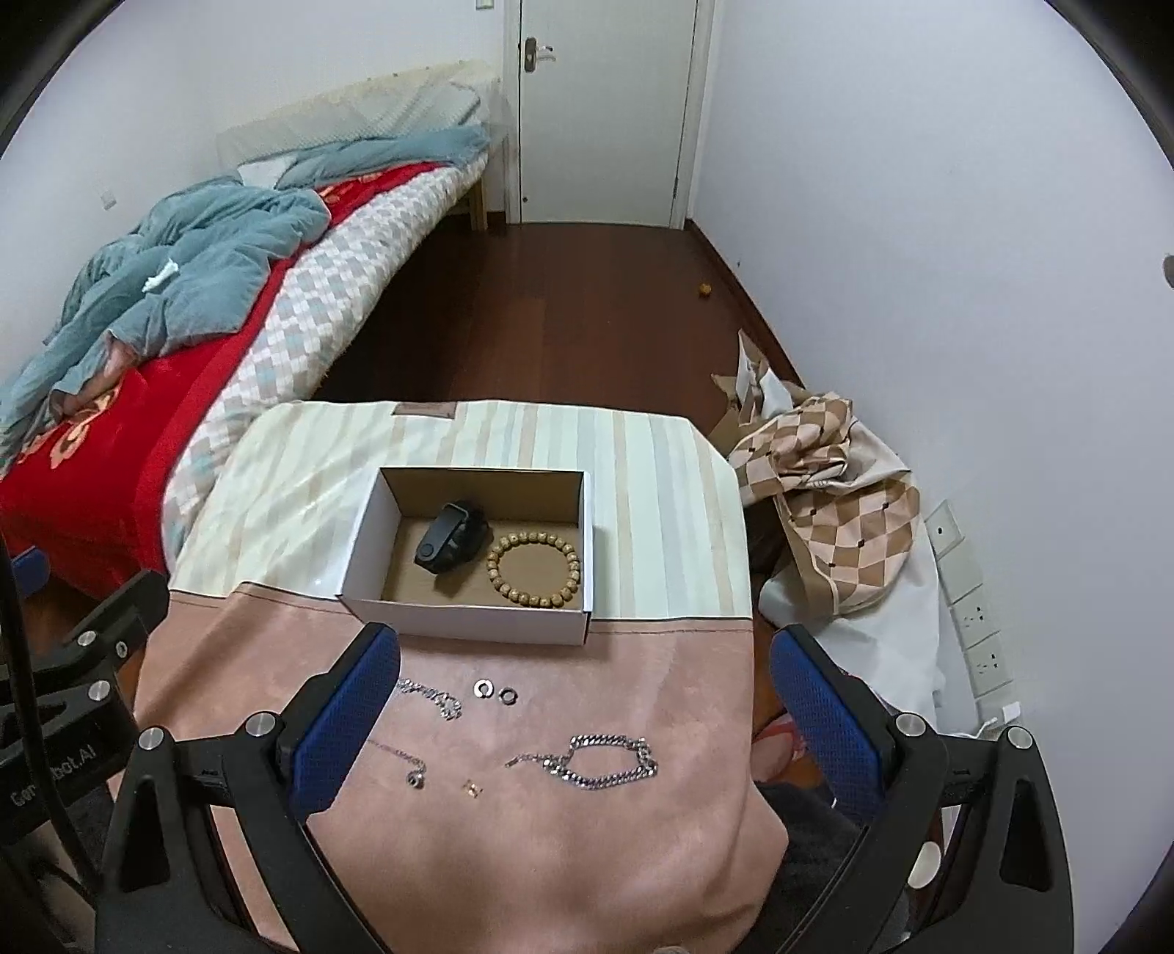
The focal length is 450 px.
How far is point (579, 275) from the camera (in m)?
1.640
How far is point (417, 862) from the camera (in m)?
0.225
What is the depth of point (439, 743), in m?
0.284
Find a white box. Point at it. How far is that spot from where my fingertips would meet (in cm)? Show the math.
Where the fingertips would meet: at (588, 623), depth ≈ 12.9 cm
White box: at (385, 588), depth ≈ 35.5 cm
Ahead = object depth − fingertip depth = 35.5 − 12.9 = 22.6 cm
Right of the fingertips ≈ -17.0 cm
Down from the fingertips ≈ 4.0 cm
Straight-line distance = √(ahead² + right² + down²) = √(22.6² + (-17.0)² + 4.0²) = 28.6 cm
